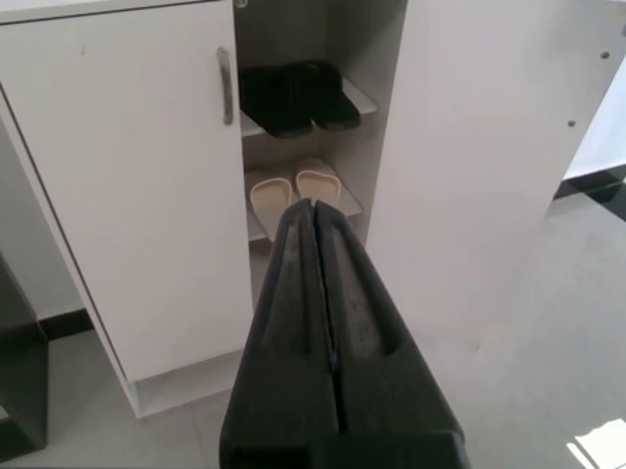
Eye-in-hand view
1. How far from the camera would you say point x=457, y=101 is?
48.6cm.
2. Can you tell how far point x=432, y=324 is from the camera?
68.7cm.
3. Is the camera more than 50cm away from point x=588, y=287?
Yes.
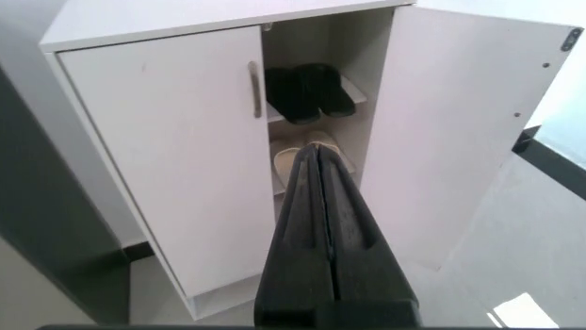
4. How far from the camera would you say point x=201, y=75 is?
33.4cm.
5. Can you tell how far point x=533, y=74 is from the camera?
35.5cm.
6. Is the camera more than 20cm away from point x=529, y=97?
Yes.
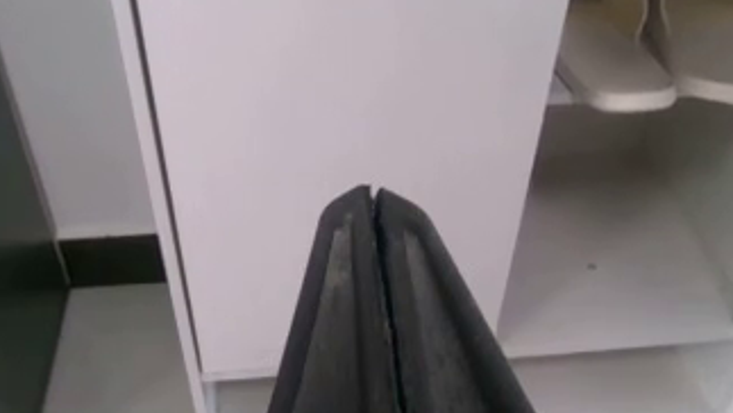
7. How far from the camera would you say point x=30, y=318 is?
54.7cm.
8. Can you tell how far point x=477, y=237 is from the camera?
42.1cm.
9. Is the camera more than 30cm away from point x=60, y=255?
Yes.
